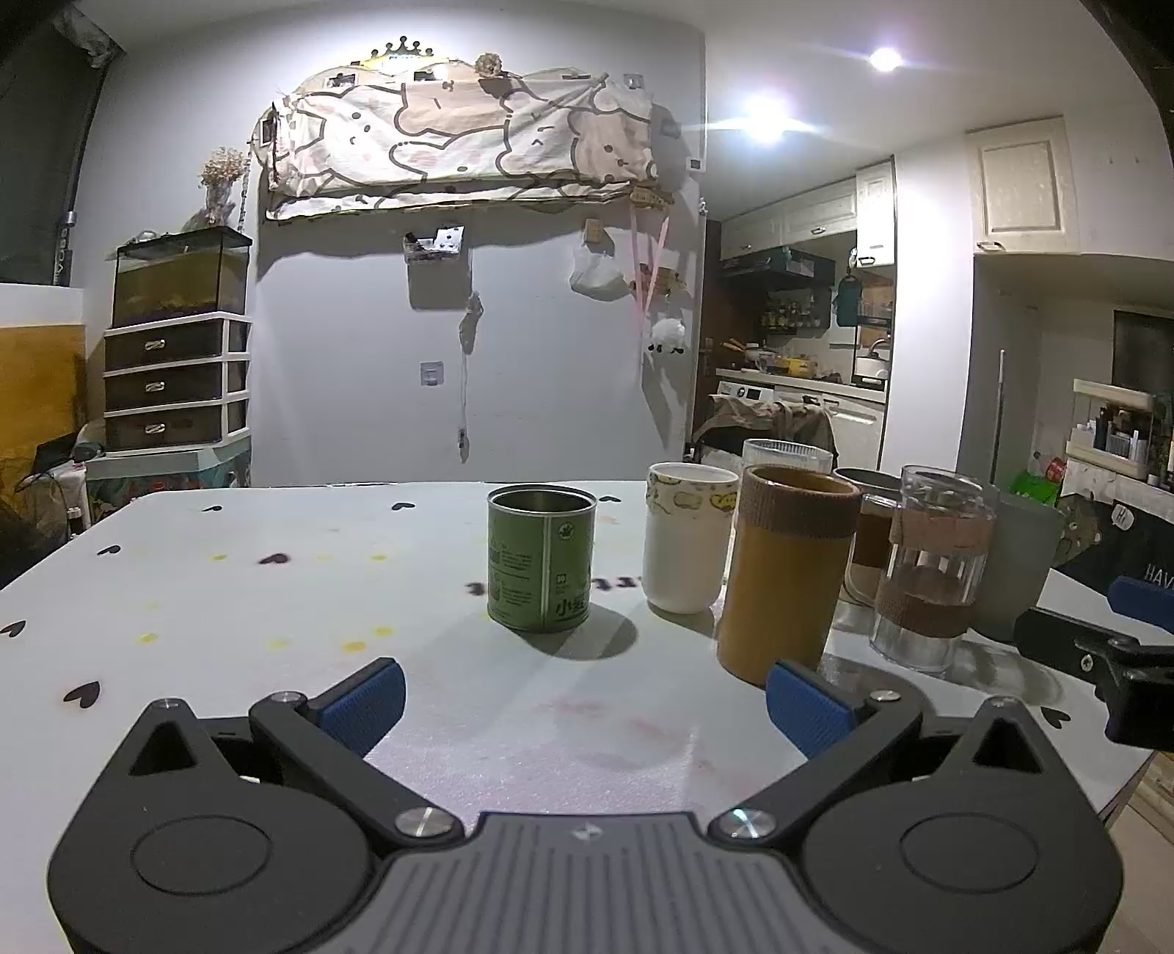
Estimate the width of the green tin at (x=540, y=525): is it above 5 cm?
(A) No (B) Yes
(B)

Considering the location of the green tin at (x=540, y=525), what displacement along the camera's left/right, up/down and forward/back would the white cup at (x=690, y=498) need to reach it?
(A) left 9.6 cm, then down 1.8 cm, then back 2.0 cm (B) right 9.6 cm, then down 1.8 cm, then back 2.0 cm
(A)

